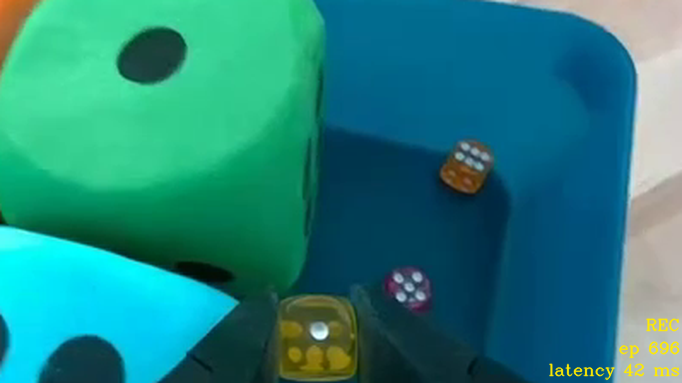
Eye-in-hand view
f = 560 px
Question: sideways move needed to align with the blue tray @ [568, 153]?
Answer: 80 millimetres to the right

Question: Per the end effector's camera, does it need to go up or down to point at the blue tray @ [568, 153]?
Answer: Up

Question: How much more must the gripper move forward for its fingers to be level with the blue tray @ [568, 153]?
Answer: Approximately 65 millimetres

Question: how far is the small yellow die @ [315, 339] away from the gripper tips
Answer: Approximately 13 millimetres

